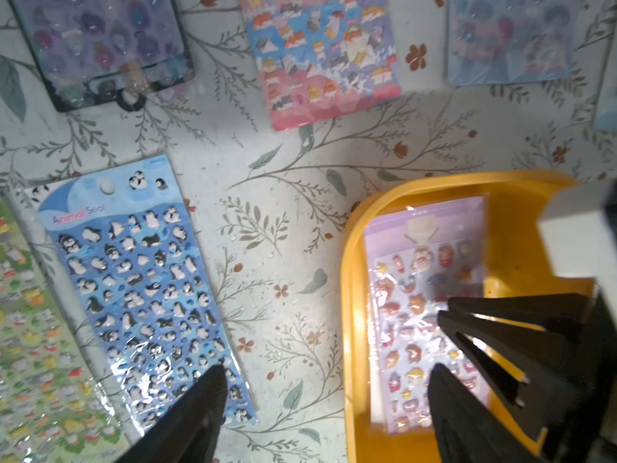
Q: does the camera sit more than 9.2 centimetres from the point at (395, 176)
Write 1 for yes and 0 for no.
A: 1
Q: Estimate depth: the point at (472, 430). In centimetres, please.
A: 6.5
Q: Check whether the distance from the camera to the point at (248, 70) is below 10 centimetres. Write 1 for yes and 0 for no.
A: 0
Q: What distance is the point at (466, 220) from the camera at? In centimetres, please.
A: 17.9
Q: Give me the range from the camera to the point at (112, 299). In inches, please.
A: 8.3
